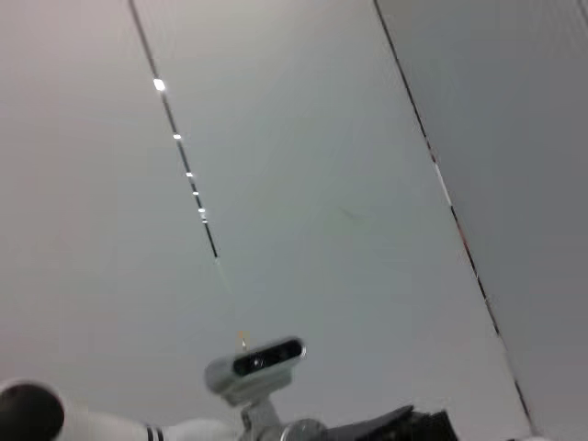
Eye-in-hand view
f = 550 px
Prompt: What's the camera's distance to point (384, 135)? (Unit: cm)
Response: 96.0 centimetres

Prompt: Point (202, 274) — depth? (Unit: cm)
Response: 87.8 centimetres

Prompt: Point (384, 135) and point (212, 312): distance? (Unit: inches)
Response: 16.4 inches

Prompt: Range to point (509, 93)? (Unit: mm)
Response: 813 millimetres

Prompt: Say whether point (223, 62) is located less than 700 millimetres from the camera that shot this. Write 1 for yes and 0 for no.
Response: 0

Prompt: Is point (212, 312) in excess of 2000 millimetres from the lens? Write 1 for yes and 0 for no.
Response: 0

